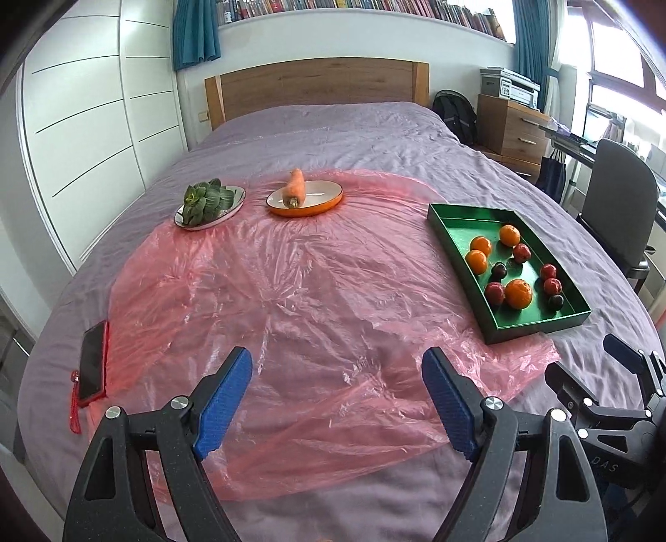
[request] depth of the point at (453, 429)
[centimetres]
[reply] 7.5 centimeters
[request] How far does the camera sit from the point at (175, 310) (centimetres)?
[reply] 32.5 centimeters
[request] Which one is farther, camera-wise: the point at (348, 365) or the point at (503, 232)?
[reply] The point at (503, 232)
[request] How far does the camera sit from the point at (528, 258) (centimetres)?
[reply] 35.7 centimeters
